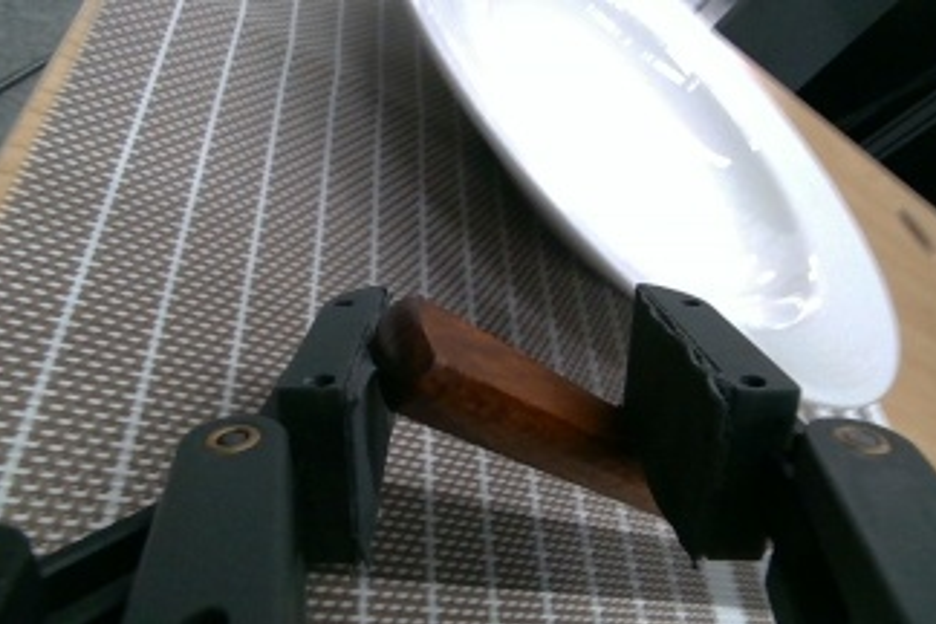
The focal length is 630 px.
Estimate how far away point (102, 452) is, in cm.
8.8
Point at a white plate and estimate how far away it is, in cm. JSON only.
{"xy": [634, 125], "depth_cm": 24.3}
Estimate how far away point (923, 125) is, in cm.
140.5
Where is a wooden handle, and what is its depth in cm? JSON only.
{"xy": [463, 382], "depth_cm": 8.3}
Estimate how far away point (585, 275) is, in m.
0.18
